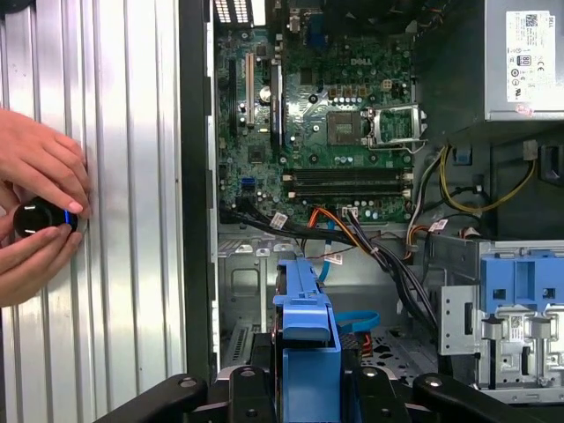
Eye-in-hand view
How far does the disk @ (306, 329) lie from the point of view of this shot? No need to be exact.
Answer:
About 13 centimetres.
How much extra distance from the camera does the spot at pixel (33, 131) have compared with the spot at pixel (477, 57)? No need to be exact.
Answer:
About 11 centimetres.
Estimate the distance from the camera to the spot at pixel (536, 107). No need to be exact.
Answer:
About 30 centimetres.
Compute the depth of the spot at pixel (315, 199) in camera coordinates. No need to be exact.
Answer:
About 43 centimetres.
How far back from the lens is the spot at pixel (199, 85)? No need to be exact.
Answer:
About 28 centimetres.
